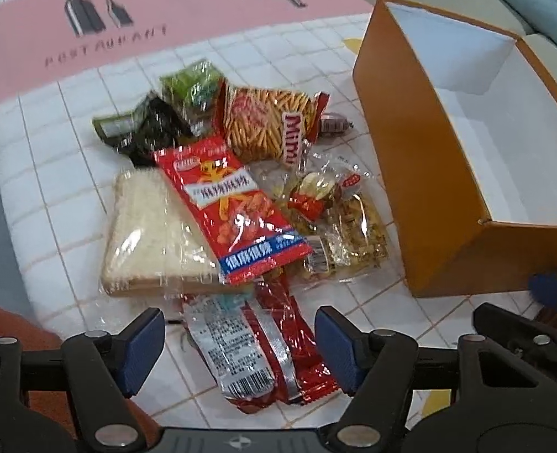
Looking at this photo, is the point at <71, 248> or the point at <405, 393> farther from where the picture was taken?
The point at <71, 248>.
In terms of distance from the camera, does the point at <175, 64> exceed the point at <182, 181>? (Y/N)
Y.
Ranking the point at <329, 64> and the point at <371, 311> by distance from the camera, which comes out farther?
The point at <329, 64>.
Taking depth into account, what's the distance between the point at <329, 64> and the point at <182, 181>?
Approx. 0.280 meters.
